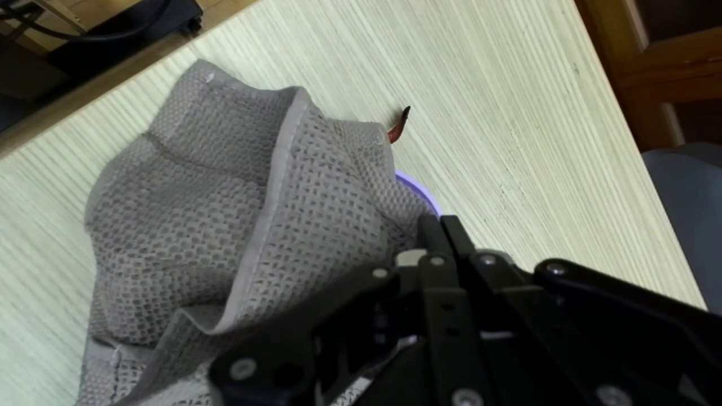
Need depth of pixel column 588, row 245 from the camera.
=> 38.1 centimeters
Which is further off, pixel column 599, row 167 or pixel column 5, row 101?
=> Pixel column 5, row 101
Out of pixel column 260, row 28 and pixel column 639, row 259, which is closer in?
=> Pixel column 260, row 28
Checking: how far is pixel column 406, row 118 from pixel column 260, row 28?
=> 11.3 centimeters
Measure how far pixel column 639, row 259 and pixel column 304, row 54 are from each other.
=> 37.5 centimeters
